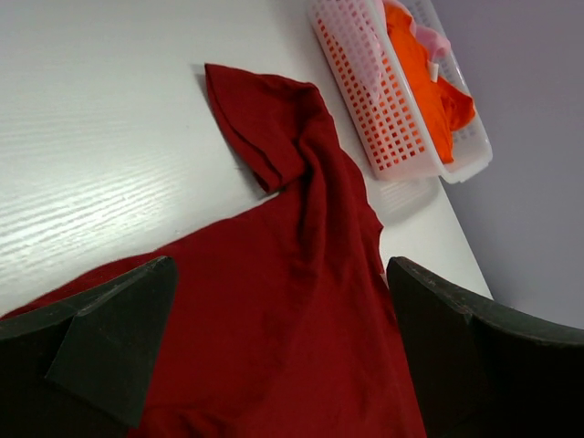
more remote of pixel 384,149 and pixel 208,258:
pixel 384,149
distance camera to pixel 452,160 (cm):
56.0
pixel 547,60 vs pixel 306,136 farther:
pixel 547,60
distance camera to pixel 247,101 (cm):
36.2
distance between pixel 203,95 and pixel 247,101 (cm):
4.8
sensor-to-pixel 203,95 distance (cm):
33.2
